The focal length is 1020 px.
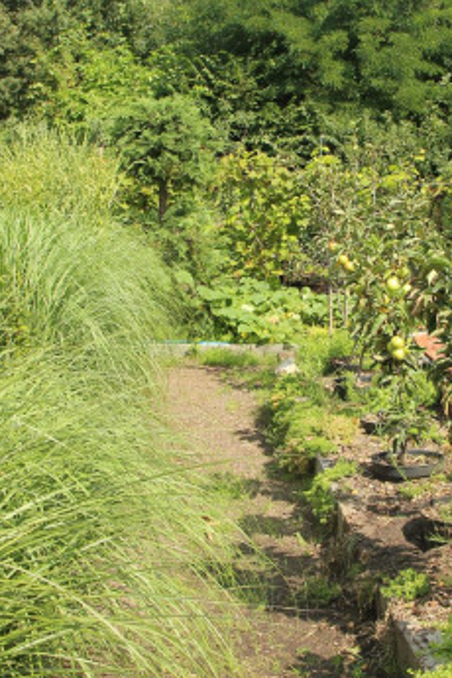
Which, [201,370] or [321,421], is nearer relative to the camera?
[321,421]

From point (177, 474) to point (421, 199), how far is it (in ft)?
10.7

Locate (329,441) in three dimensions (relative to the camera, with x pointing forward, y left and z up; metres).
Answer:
(5.54, -0.57, -0.56)

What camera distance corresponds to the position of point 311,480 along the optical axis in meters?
5.47

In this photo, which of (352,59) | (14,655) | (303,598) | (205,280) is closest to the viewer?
(14,655)

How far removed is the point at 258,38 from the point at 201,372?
27.2ft

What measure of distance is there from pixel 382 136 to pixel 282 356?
18.3ft

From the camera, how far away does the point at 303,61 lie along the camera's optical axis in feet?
46.0

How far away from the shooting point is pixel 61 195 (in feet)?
24.7

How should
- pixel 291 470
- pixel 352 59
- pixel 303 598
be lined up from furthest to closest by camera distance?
pixel 352 59, pixel 291 470, pixel 303 598

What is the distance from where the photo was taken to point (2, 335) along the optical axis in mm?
4923

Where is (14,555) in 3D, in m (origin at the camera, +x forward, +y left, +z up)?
(2.48, 0.50, -0.51)

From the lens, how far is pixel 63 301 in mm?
5428

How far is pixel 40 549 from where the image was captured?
8.38 ft

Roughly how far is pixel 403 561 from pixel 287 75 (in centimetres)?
1163

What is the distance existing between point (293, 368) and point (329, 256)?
1.33 m

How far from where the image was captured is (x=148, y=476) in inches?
111

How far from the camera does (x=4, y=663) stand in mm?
2350

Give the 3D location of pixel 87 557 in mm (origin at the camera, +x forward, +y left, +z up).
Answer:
(2648, 351, -556)

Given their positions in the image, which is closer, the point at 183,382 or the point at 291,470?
the point at 291,470

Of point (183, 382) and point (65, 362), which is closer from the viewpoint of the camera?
point (65, 362)

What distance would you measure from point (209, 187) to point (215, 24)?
18.4ft

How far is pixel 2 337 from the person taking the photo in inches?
195
